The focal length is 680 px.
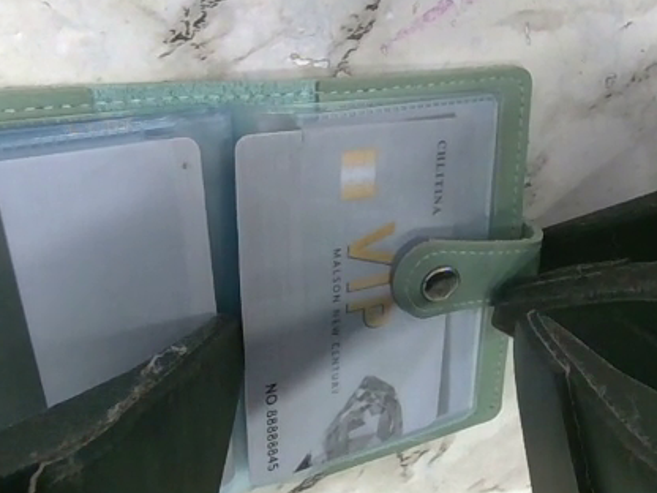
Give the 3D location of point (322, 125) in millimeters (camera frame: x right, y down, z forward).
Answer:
(-1, -26, 146)

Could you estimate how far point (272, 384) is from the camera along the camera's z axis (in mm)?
164

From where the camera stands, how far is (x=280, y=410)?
16.8 centimetres

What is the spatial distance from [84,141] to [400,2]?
0.07 meters

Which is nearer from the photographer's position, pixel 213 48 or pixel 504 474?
pixel 213 48

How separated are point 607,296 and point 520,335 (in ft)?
0.07

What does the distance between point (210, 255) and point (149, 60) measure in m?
0.04

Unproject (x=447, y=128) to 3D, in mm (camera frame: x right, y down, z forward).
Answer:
(28, -28, 158)

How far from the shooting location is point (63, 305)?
13.8 centimetres

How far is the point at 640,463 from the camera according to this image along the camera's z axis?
6.9cm

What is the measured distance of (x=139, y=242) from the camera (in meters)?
0.14

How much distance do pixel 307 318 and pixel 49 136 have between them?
0.215ft

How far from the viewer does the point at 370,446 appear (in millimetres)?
185

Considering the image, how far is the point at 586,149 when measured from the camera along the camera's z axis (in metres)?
0.18

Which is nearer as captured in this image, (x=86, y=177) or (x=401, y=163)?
(x=86, y=177)

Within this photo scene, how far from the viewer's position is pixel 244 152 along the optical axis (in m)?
0.14

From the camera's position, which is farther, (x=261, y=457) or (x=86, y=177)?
(x=261, y=457)

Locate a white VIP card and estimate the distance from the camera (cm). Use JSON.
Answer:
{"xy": [346, 331], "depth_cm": 16.6}
